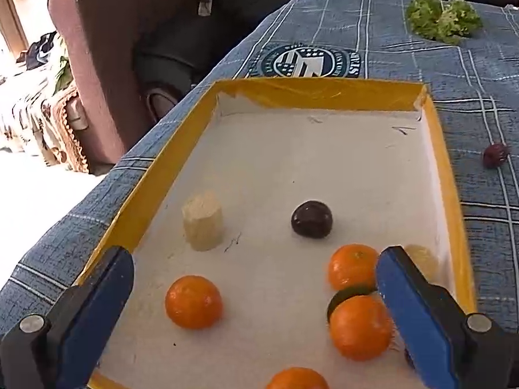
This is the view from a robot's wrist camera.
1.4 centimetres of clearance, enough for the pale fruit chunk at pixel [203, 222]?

no

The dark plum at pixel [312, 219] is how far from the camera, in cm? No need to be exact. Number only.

24

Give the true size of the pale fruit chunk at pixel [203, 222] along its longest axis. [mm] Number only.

41

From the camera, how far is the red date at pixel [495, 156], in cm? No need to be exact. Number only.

26

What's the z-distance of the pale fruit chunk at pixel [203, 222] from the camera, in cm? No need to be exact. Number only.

24

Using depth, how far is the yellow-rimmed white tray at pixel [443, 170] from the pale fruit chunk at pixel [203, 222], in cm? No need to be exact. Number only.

18

